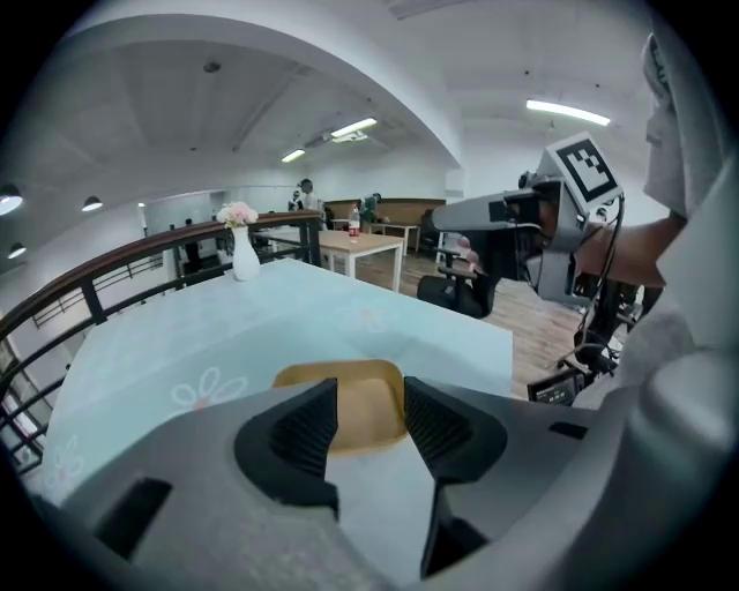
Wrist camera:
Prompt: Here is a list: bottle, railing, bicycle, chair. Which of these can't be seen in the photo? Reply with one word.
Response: bicycle

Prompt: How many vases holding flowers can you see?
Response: There is one vase holding flowers.

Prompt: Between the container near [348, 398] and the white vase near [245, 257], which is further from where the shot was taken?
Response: white vase

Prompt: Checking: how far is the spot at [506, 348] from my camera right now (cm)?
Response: 30.7

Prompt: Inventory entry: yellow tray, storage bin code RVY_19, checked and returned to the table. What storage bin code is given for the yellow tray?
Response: RVY_19

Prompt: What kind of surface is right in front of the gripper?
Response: a pale blue tabletop

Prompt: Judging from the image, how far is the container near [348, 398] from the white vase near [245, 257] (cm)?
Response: 61.6

